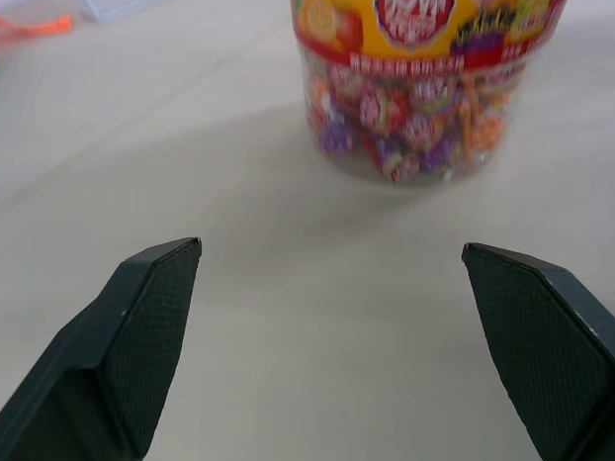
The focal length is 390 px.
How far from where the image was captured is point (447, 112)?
0.618 ft

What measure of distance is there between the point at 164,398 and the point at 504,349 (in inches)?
2.75

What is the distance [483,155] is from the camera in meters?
0.22

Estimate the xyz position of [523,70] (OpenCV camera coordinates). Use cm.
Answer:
(10.0, -7.4, 18.0)

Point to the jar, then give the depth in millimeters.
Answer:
(422, 111), 189 millimeters

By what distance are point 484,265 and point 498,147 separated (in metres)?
0.17

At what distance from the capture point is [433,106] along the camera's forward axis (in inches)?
7.32

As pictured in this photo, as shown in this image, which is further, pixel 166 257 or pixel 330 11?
pixel 330 11

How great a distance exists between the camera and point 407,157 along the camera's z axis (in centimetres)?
21.1

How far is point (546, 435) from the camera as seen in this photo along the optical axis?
2.68 inches

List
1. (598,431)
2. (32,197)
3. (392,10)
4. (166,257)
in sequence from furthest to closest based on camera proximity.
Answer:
(32,197), (392,10), (166,257), (598,431)

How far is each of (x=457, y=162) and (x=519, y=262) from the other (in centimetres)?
14.5

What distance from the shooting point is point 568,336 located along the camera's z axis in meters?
0.06

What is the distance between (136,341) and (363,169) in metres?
0.18

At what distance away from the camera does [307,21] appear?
18.2 centimetres

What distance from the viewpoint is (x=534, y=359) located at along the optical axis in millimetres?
71

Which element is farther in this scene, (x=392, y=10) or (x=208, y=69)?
(x=208, y=69)

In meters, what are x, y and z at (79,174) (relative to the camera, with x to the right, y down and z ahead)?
(-0.145, -0.036, 0.246)
